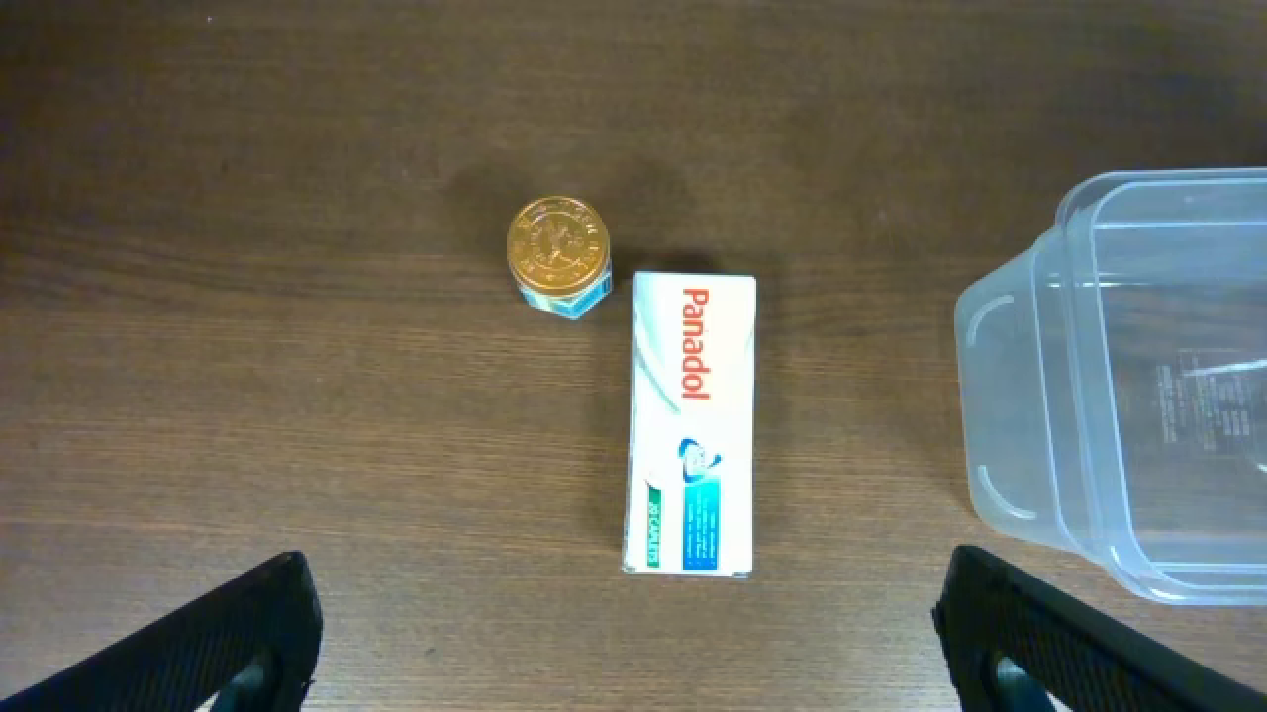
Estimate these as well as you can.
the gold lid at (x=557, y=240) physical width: 1.5 inches
